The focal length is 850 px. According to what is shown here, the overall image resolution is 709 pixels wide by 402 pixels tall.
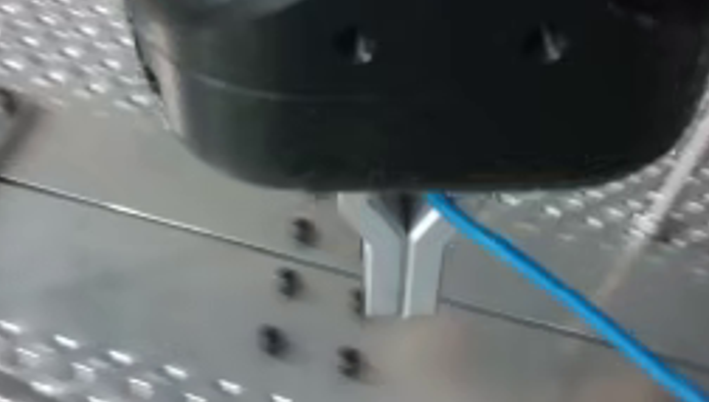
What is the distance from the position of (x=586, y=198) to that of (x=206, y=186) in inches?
7.16

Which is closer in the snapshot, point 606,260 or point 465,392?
point 465,392

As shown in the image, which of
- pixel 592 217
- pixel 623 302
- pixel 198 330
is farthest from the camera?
pixel 592 217

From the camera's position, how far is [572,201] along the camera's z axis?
41.3 centimetres

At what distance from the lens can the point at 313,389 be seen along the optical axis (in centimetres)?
30.9

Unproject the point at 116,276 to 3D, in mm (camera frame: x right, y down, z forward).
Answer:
(-92, 29, 329)

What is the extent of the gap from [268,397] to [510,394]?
93 mm

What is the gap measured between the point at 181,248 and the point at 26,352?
74 mm

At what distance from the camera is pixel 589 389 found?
1.095 ft

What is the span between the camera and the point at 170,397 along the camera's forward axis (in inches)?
11.62

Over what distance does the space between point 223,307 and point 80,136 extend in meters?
0.112

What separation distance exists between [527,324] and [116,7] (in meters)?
0.268

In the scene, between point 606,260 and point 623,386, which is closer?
point 623,386

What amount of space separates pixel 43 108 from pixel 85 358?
138 millimetres

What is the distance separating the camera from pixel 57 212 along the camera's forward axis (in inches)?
13.61

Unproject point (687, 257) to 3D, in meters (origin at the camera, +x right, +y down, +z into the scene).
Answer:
(0.154, 0.026, 0.400)

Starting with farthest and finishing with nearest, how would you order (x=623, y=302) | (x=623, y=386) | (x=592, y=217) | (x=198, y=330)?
(x=592, y=217)
(x=623, y=302)
(x=623, y=386)
(x=198, y=330)

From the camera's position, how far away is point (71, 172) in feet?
1.189

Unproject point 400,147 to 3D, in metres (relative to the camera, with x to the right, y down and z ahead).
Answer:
(0.005, -0.006, 0.090)

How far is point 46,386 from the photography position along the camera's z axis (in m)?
0.290

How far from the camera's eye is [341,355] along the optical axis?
316mm

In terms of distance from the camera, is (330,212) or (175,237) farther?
(330,212)

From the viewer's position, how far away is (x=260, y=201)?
1.222 ft
